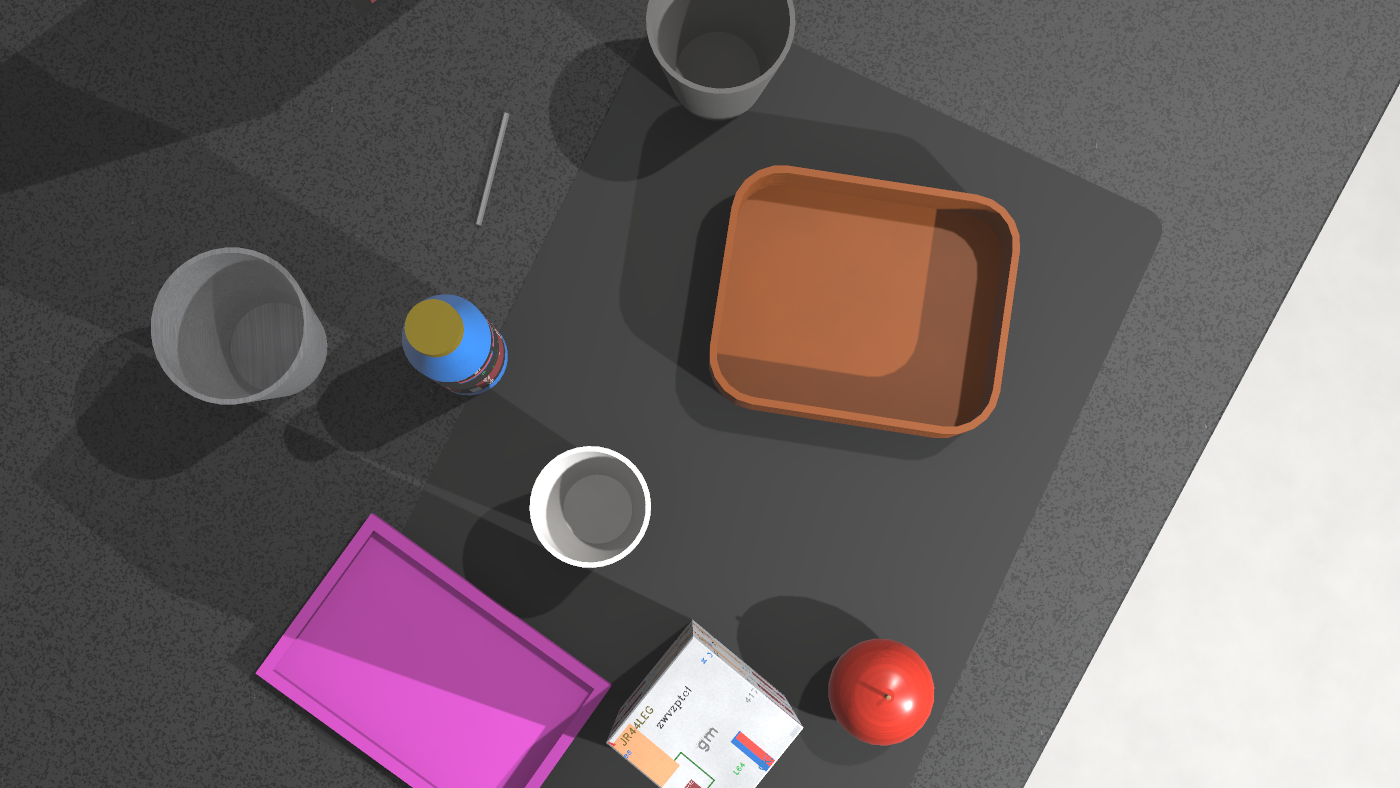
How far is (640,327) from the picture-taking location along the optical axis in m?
1.068

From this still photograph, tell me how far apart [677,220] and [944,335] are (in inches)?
7.13

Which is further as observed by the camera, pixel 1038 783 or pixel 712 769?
pixel 1038 783

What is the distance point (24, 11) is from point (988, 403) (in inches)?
25.61

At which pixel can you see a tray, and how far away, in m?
(430,671), 1.046 m

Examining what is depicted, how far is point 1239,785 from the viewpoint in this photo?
1.854 meters

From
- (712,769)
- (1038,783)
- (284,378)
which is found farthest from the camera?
(1038,783)

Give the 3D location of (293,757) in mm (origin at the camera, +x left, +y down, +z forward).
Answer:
(248, 221, 1045)

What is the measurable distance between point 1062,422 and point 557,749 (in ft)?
1.211

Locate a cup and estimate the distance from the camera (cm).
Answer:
[590, 506], 105.4 cm

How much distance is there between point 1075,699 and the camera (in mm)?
1861

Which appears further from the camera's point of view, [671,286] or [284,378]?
[671,286]

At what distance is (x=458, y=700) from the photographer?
1.045 metres

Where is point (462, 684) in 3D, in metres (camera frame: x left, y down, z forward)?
(0.145, 0.177, 1.045)

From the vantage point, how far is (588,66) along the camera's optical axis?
3.549ft

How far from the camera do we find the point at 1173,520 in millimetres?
1878

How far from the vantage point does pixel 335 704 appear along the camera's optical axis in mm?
1044

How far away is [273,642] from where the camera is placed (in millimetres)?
1050

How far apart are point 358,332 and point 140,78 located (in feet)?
0.699
